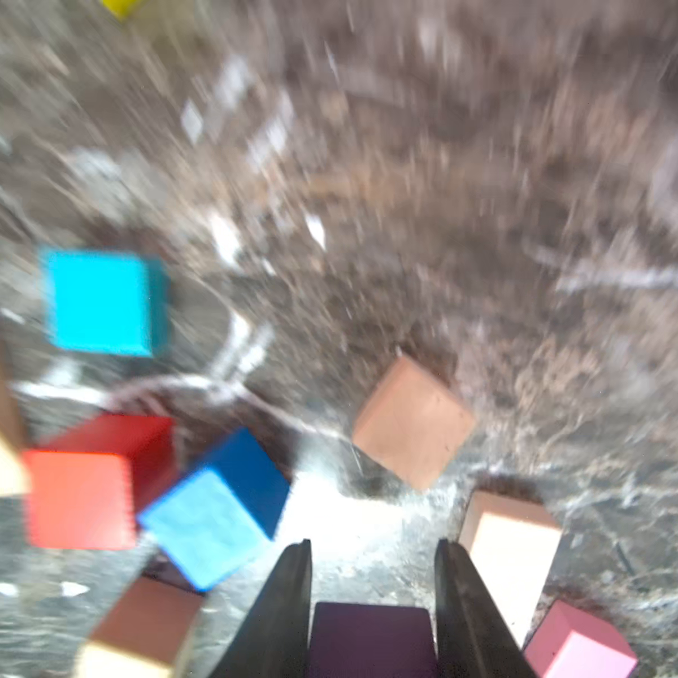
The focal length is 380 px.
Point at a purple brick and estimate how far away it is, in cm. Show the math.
Location: (371, 639)
Endpoints: (310, 640), (433, 640)
Size in pixels = 433 - 310 = 123 px
Real size ≈ 2.5 cm
Depth = focal length · real size / size in pixels = 380 · 2.5 / 123 = 7.7 cm
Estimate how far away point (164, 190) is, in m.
0.127
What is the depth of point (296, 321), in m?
0.135
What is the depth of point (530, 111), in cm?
12.3
